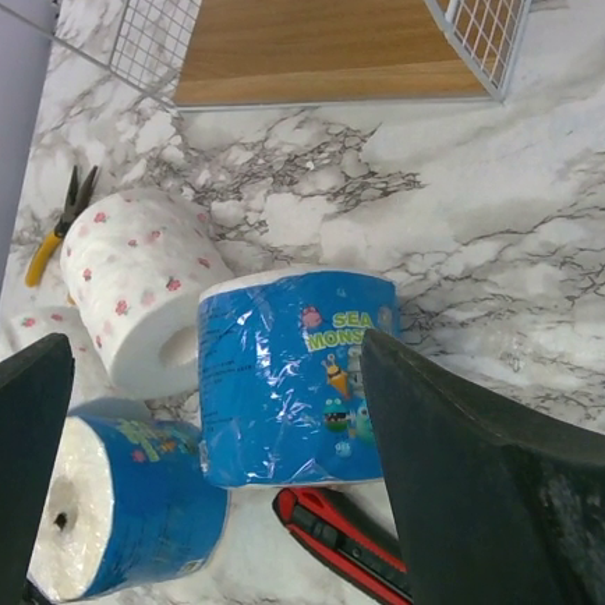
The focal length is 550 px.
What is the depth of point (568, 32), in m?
0.30
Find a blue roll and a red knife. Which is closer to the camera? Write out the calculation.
Blue roll: at (286, 423), depth ≈ 24.7 cm
Red knife: at (321, 517), depth ≈ 32.1 cm
Compare the depths: 24.7 < 32.1
Closer: blue roll
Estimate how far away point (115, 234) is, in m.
0.38
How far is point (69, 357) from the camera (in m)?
0.15
